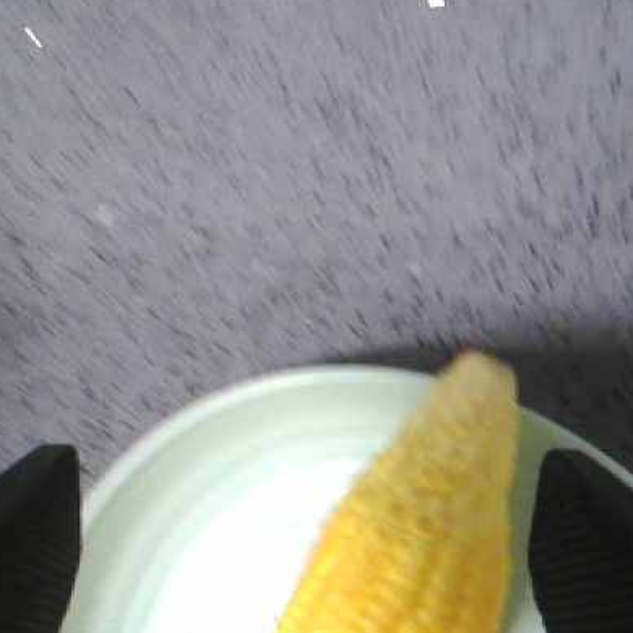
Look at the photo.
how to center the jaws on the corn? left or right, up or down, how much Move 0.6 in to the right and 1.5 in down.
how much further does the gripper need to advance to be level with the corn About 0.7 in along the axis.
